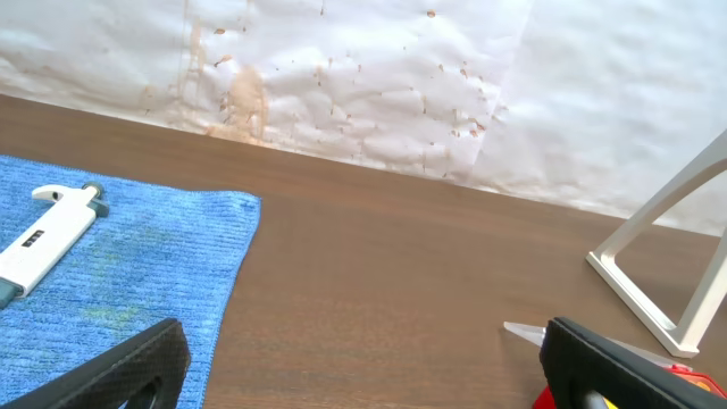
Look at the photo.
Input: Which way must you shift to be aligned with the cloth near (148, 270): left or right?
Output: left
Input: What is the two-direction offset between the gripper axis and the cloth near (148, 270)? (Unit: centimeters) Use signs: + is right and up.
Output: [-19.0, -11.6]
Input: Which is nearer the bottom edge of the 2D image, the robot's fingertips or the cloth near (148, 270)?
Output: the robot's fingertips
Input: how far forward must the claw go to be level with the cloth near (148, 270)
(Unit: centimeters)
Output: 17.3
